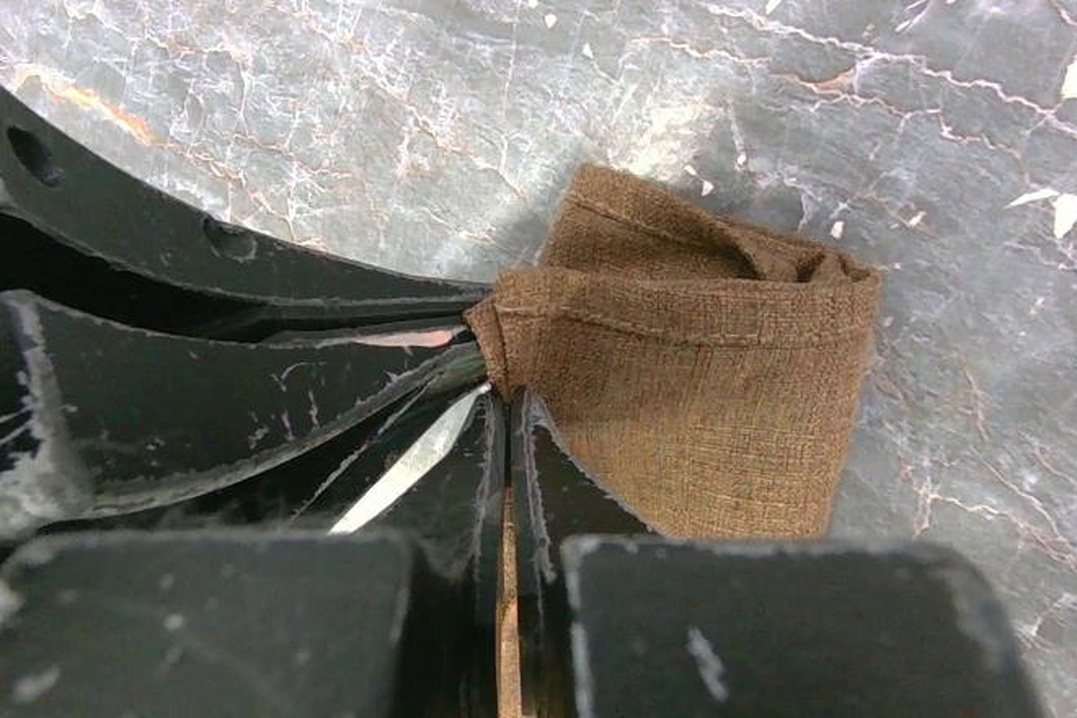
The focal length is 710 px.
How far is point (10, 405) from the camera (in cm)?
6.3
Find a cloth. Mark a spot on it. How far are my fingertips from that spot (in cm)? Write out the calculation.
Where the fingertips would meet: pixel (511, 408), depth ~ 15.0 cm
Cloth: pixel (682, 327), depth ~ 15.4 cm
Forward = object depth - fingertip depth = 15.4 - 15.0 = 0.4 cm
Right of the fingertips ~ 3.7 cm
Down from the fingertips ~ -1.7 cm
Distance = sqrt(forward**2 + right**2 + down**2) = sqrt(0.4**2 + 3.7**2 + (-1.7)**2) = 4.1 cm
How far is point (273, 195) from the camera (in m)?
0.234
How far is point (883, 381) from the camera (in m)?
0.160
